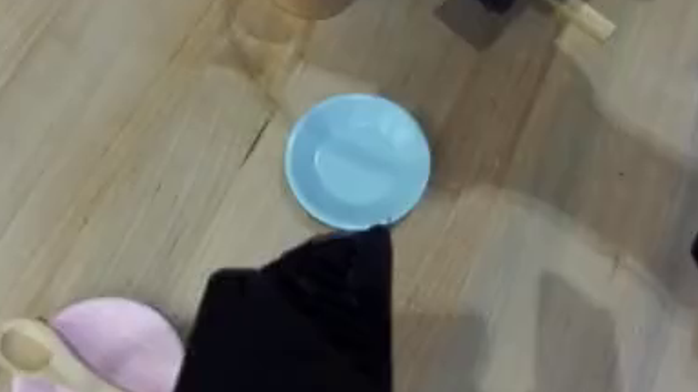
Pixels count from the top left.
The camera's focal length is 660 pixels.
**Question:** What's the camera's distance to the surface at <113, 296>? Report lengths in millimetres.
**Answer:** about 346 millimetres

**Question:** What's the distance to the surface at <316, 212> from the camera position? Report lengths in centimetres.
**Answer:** about 35 centimetres

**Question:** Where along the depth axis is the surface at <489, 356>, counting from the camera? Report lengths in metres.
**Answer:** about 0.34 metres

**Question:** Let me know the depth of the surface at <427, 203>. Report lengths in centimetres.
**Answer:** about 37 centimetres

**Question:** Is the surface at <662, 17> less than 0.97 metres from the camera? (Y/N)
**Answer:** Y

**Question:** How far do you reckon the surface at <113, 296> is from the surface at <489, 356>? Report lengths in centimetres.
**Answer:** about 20 centimetres

